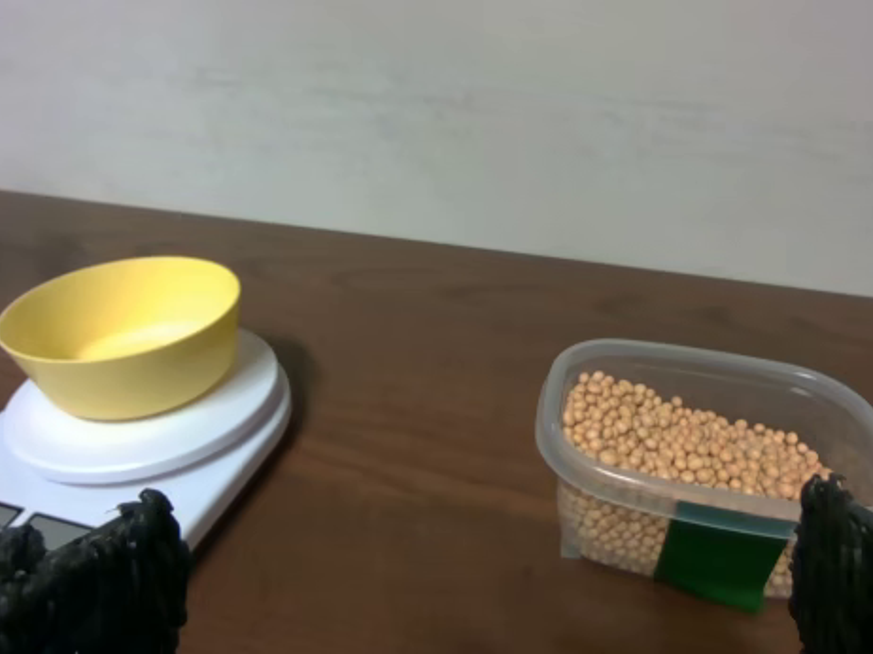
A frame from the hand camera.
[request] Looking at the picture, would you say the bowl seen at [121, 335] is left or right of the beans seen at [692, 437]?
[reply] Left
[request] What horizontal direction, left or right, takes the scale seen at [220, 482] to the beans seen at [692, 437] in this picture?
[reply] Right
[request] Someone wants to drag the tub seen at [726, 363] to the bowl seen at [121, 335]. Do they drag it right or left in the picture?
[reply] Left
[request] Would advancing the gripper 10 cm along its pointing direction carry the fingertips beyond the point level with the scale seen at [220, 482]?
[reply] No
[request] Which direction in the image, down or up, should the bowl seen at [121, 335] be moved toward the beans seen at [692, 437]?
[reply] Down
